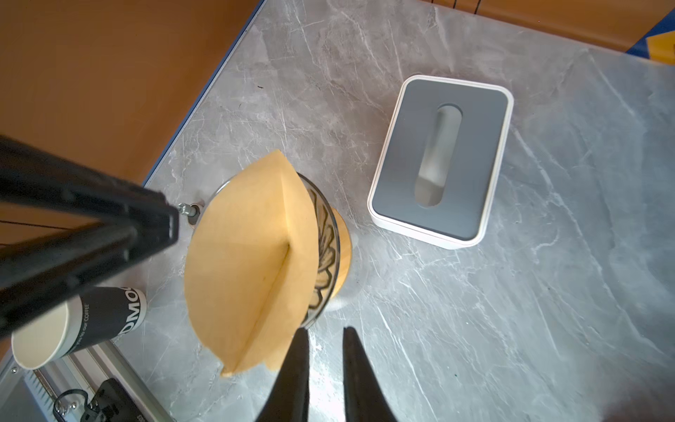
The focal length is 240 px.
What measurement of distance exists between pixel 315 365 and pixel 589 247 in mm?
349

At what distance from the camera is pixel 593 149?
0.29m

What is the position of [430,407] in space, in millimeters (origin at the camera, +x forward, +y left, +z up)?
(269, -115, -217)

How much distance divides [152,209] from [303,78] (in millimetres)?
381

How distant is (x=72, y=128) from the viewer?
0.36 m

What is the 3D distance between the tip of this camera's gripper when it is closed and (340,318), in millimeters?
235

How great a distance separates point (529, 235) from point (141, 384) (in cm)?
57.2

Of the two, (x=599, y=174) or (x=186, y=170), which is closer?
(x=599, y=174)

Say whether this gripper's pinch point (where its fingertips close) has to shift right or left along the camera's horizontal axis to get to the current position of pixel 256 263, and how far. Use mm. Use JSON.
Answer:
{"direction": "left", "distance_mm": 51}

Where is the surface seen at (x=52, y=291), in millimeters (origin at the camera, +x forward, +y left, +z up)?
(69, 81, -24)

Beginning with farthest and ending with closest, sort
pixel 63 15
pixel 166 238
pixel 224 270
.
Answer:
1. pixel 63 15
2. pixel 224 270
3. pixel 166 238

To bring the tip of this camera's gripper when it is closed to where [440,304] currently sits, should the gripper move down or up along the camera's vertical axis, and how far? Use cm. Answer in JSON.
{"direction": "down", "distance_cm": 6.4}

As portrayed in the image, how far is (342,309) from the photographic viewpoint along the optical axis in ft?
1.03

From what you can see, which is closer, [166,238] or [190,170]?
[166,238]

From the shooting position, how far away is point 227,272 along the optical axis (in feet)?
0.49

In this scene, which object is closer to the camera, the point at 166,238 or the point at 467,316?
the point at 166,238

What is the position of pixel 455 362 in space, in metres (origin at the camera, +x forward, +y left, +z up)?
(0.273, -0.146, -0.172)

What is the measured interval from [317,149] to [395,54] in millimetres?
190

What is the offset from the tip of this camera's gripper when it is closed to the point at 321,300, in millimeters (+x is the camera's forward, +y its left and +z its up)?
(47, 4, -4)

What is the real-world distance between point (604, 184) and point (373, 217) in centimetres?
27.7

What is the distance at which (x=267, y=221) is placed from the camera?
17.2cm

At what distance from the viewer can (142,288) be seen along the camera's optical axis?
1.277 feet

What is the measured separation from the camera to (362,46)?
39.6 cm

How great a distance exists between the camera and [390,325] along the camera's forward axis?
29.6 cm

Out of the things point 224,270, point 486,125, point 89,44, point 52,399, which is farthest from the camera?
point 52,399

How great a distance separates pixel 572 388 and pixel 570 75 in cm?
35.2

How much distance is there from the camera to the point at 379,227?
32.4cm
